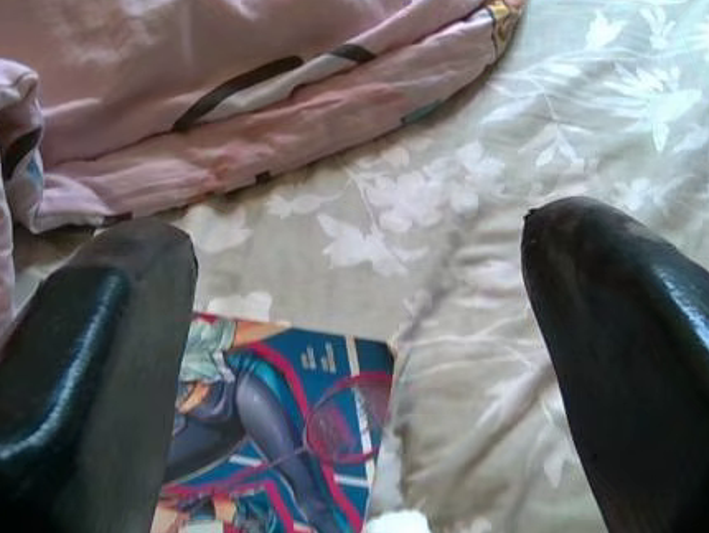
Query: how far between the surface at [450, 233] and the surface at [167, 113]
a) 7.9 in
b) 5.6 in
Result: a
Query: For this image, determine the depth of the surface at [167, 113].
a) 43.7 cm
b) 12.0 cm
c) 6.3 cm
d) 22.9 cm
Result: a
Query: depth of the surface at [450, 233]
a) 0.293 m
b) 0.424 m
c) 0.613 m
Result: b
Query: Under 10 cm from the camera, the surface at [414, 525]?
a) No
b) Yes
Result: a
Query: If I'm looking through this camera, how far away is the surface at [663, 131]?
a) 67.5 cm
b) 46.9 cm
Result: b
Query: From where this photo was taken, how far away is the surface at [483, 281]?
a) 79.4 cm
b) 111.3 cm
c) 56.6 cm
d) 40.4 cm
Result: d
